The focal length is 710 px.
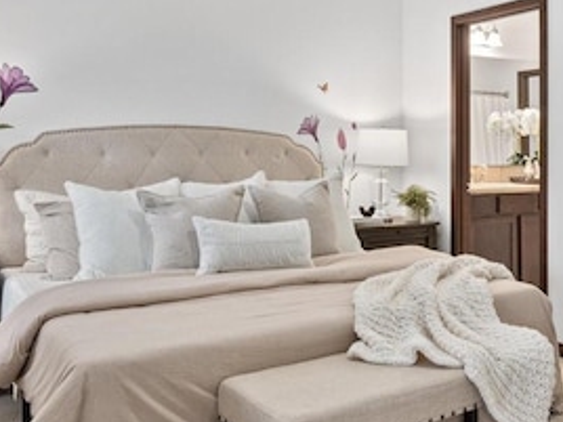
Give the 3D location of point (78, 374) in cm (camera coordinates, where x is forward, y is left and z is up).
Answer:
(210, 56, -46)

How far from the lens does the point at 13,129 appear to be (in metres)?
4.00

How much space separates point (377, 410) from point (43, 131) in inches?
108

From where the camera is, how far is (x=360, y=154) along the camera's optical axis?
4777 mm

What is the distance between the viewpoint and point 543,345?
2.42 metres

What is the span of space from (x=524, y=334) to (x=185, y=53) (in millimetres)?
2795

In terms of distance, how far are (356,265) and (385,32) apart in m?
2.49

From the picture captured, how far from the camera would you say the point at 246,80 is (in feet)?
15.2

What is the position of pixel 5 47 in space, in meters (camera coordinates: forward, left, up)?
(3.95, 1.48, 0.89)

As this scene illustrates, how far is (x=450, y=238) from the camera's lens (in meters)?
4.85

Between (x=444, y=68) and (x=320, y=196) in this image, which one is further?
(x=444, y=68)

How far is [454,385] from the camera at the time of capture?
7.33 ft

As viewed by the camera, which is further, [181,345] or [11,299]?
[11,299]

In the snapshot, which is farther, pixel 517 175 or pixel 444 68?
pixel 517 175

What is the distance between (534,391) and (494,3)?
9.21 feet

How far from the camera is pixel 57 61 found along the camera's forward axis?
4068 millimetres

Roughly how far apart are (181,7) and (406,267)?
228 centimetres

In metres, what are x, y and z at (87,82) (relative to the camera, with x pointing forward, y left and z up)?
(4.15, 1.10, 0.74)

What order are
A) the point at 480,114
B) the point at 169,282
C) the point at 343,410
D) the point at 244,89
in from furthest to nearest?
the point at 480,114 > the point at 244,89 > the point at 169,282 > the point at 343,410

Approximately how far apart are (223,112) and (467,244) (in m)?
1.86

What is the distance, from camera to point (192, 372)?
2.24 meters

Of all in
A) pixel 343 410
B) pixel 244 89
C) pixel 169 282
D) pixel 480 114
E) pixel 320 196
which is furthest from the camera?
pixel 480 114

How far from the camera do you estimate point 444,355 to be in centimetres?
233
